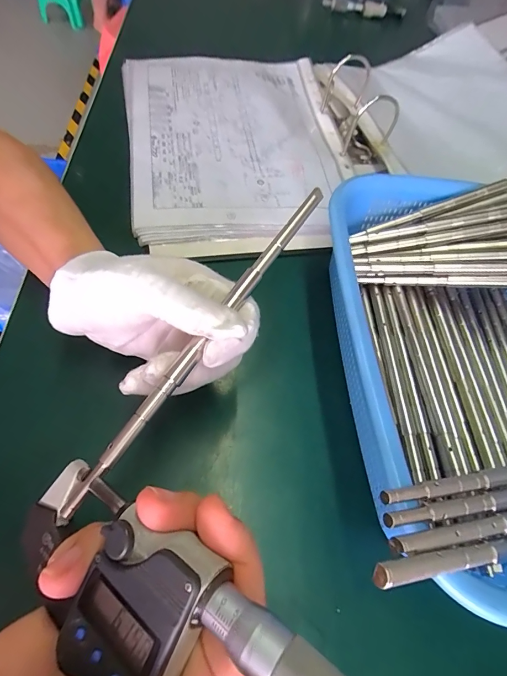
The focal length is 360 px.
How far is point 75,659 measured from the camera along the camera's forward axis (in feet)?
0.396

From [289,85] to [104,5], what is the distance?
5.321ft

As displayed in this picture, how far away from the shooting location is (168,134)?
380 millimetres

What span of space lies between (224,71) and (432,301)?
1.250 feet

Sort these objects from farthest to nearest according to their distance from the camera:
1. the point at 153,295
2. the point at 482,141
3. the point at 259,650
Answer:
1. the point at 482,141
2. the point at 153,295
3. the point at 259,650

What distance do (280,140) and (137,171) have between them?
6.32 inches

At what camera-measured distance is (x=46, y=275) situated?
9.64 inches

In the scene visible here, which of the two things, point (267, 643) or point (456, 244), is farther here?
point (456, 244)

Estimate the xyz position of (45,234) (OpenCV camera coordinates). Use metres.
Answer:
(-0.133, -0.066, 0.232)

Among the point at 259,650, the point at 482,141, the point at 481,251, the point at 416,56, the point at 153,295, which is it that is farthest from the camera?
the point at 416,56

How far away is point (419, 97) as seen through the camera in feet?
1.551

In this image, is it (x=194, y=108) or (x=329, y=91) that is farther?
(x=329, y=91)

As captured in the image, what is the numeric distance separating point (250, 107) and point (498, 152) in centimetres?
29.2

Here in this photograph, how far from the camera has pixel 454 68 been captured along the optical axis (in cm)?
47.8

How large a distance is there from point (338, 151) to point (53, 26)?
2.121m

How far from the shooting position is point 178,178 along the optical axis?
0.350m

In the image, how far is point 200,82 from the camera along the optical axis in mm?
428

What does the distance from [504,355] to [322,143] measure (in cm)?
29.2

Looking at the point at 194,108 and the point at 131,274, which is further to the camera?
the point at 194,108

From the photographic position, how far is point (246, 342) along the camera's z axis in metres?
0.188

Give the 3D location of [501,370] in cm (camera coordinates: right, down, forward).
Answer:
(19.6, 2.6, 28.7)

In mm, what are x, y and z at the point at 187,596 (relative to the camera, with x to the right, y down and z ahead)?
(-20, 78, 110)

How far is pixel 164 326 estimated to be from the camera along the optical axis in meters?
0.216
